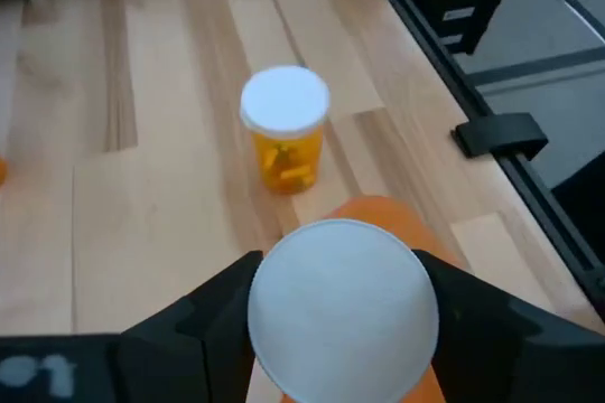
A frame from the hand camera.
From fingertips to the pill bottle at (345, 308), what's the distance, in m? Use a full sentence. Measured from the fingertips, the pill bottle at (345, 308) is 0.023 m away.
